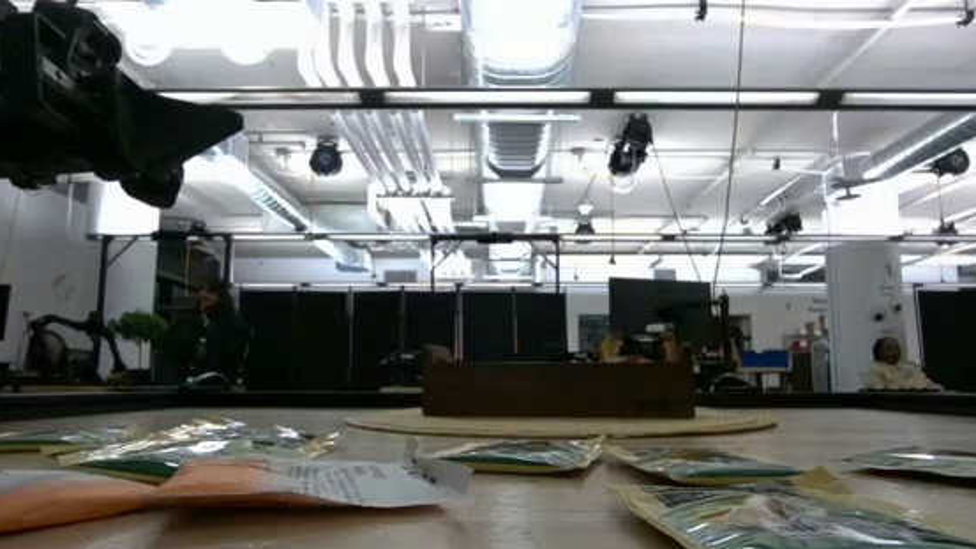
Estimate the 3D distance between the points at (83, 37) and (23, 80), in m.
0.106
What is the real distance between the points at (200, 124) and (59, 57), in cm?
9.3
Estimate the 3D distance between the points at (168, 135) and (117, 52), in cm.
10.0
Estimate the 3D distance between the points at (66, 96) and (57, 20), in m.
0.082
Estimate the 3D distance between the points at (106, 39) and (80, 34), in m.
0.028
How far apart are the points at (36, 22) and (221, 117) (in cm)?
11.0
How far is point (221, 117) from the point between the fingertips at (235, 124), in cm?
1.0
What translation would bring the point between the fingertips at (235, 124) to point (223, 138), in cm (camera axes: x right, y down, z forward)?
-1.0, 1.0, 0.2
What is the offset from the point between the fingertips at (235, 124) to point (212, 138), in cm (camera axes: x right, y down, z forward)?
-1.4, 1.2, -0.5
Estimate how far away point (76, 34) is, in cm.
38.4
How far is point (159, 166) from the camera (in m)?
0.413
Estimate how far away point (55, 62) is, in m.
0.380
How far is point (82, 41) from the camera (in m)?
0.392
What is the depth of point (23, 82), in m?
0.311
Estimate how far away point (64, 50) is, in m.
0.348
